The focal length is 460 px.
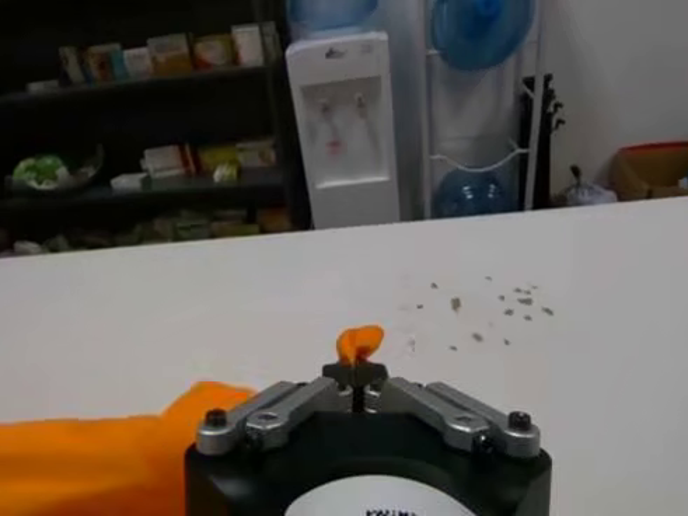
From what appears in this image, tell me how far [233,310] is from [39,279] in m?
0.265

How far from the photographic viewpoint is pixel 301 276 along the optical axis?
447mm

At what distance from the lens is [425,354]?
13.36 inches

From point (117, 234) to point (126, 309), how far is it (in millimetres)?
1772

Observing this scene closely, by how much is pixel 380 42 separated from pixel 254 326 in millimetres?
1137

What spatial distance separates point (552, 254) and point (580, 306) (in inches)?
3.01

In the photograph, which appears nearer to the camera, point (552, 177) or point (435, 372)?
point (435, 372)

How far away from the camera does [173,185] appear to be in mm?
1696

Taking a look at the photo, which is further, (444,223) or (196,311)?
(444,223)

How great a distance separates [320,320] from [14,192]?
1.938m

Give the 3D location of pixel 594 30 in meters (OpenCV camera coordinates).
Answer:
(0.848, -0.769, 1.569)

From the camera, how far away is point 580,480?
24.5 cm

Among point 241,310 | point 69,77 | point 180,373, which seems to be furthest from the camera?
point 69,77

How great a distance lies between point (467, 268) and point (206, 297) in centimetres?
24.7

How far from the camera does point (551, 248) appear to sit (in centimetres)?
43.4

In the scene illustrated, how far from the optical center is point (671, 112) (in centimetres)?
168.8

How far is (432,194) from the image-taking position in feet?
5.480

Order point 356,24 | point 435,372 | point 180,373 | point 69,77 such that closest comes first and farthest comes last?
point 435,372, point 180,373, point 356,24, point 69,77

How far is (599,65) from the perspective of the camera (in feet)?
5.331

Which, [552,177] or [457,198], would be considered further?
[552,177]

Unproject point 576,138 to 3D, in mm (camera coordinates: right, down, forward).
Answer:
(879, -453, 1757)

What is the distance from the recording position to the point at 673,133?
1.725 meters

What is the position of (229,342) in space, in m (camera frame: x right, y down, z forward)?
(-0.095, 0.070, 0.377)
